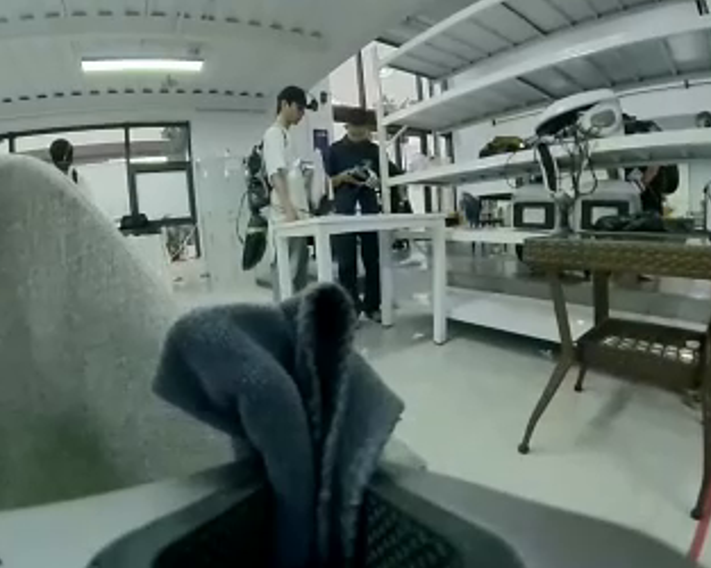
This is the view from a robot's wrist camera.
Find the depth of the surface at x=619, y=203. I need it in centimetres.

Close to 125.1 centimetres.

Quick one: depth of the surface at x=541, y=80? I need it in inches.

Estimated at 59.4 inches.

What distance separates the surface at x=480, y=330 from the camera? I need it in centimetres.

The camera is 217.7 centimetres from the surface at x=480, y=330.

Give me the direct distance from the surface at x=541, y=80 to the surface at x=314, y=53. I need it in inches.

The distance is about 118.1 inches.

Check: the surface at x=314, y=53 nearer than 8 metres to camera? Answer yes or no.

Yes

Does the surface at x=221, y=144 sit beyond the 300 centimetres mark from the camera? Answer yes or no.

Yes

